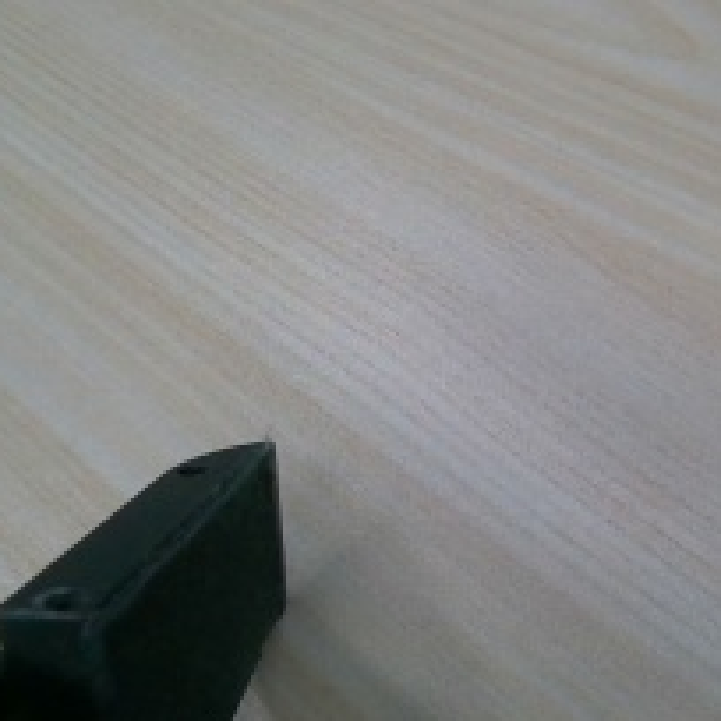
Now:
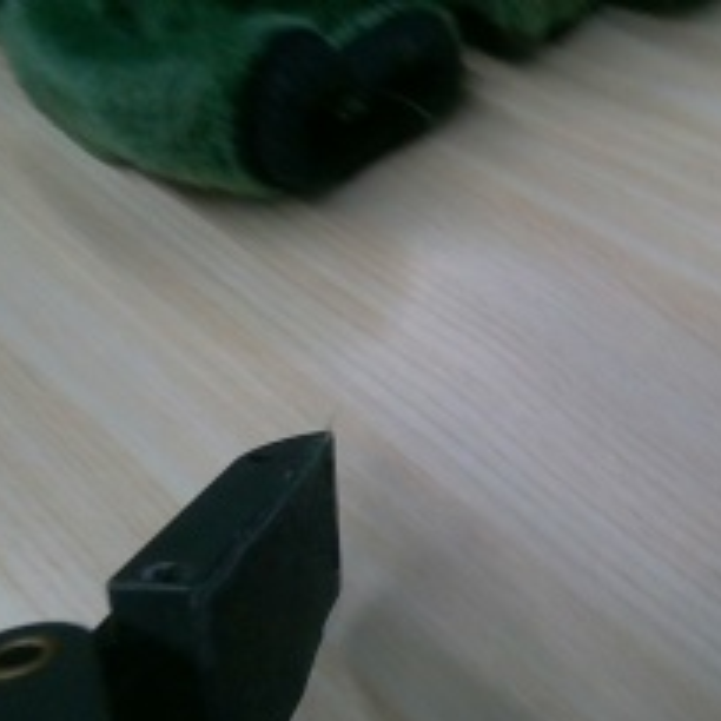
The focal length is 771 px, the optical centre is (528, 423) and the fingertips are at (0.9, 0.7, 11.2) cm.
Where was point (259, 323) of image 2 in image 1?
[181, 284]
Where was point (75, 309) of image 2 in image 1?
out of view
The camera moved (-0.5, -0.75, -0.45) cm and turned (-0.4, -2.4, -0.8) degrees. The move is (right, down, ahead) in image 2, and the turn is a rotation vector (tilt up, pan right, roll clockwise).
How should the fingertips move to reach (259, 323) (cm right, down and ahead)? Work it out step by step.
In image 1: (181, 284)
Lens distortion: small
With the camera's turn undone = (181, 284) rotated by (0.4, 2.4, 0.8) degrees = (221, 276)
Disparity in y = 276 − 323 = -47 px
Pixels from centre = 276 − 423 = -147 px
Depth = (focal length × move down − pixels from centre × move ahead) / disparity = (771 × (-0.75) − (-147) × (-0.45)) / (-47) = (-578.25 − 66.15) / (-47) = -644.4 / (-47) = 13.7 cm
Right of the camera = (x − centre x) × depth / focal length = (259 − 528) × 13.7 / 771 = -4.8 cm
Down from the camera = (y − centre y) × depth / focal length = (323 − 423) × 13.7 / 771 = -1.8 cm
Offset = (right, down, depth) − fingertips = (-4.8, -1.8, 13.7) − (0.9, 0.7, 11.2) = (-5.7, -2.5, 2.5) cm
Between the fingers? no
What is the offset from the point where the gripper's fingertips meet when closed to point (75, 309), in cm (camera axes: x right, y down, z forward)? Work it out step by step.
In image 1: out of view, so can't triangulate
Depth by eye ≈ 13.6 cm
Right of the camera = (x − centre x) × depth / focal length = (75 − 528) × 13.6 / 771 = -8.0 cm
Down from the camera = (y − centre y) × depth / focal length = (309 − 423) × 13.6 / 771 = -2.0 cm
Offset = (right, down, depth) − fingertips = (-8.0, -2.0, 13.6) − (0.9, 0.7, 11.2) = (-8.9, -2.7, 2.4) cm
Between the fingers? no
